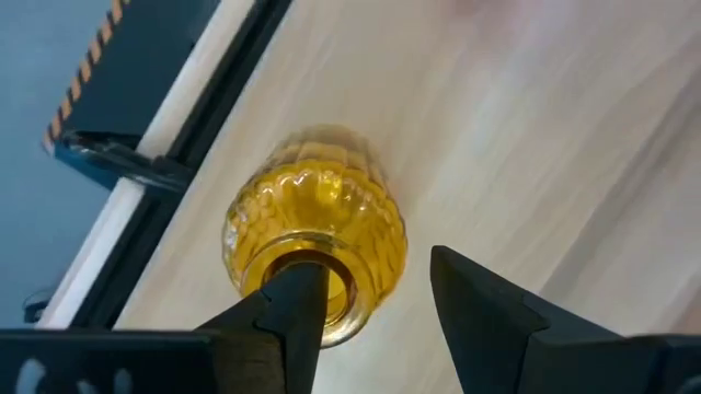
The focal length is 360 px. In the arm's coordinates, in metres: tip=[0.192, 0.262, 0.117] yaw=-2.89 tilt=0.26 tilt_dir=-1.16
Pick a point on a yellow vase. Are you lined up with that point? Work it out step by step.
Yellow vase: pixel (312, 212)
Where the gripper would land: (385, 261)
Gap right in the image ≈ -0.022 m
Gap up in the image ≈ 0.015 m
Image right, in the arm's axes = (cos(yaw), sin(yaw)) = (cos(-2.89), sin(-2.89)) = (-0.969, -0.249)
Image up, in the arm's axes = (-sin(yaw), cos(yaw)) = (0.249, -0.969)
Move = gap right × image right + gap up × image up = -0.022 × (-0.969, -0.249) + 0.015 × (0.249, -0.969) = (0.025, -0.009) m
New position = tip + move = (0.192, 0.262) + (0.025, -0.009) = (0.217, 0.253) m
Distance to move = √(0.025² + (-0.009)²) = 0.027 m
Lined up (within 0.02 m)? 0.027 ≥ 0.02, so no
